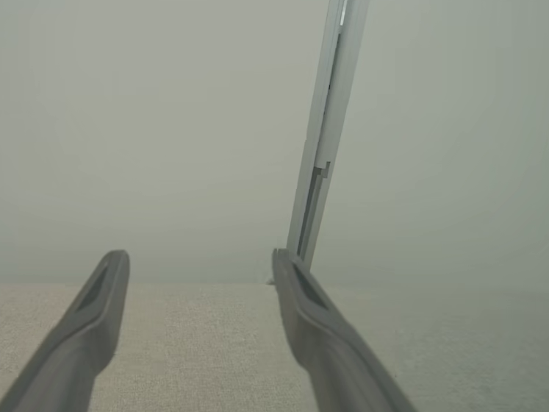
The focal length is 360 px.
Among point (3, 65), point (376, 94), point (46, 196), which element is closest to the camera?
point (3, 65)

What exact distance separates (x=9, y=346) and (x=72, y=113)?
417mm

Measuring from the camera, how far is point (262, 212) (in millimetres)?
759

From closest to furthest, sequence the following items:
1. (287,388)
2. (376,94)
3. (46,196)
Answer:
1. (287,388)
2. (46,196)
3. (376,94)

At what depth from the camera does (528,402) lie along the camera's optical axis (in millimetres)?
355

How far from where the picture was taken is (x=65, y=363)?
0.062 metres

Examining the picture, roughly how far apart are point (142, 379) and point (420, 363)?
0.267 meters

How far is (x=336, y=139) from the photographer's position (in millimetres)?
772

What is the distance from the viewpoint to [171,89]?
627 millimetres

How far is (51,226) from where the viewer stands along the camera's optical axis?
24.61 inches

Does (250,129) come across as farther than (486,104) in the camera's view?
No

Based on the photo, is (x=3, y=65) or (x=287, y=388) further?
(x=3, y=65)

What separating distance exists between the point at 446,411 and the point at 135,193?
0.559 m

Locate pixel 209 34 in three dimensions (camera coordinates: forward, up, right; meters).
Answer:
(0.617, 0.295, -0.112)

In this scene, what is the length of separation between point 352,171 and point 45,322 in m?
0.638

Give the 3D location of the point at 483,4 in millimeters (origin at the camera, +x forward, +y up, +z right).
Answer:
(765, 384, 396)

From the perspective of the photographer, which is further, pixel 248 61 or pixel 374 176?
pixel 374 176

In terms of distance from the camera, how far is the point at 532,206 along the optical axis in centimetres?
93.4

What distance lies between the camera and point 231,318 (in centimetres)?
40.5

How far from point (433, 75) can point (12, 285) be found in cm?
82.5

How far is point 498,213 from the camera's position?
0.919 metres

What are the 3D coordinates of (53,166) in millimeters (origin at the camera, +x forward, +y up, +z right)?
(593, 71, -394)

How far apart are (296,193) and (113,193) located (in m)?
0.366
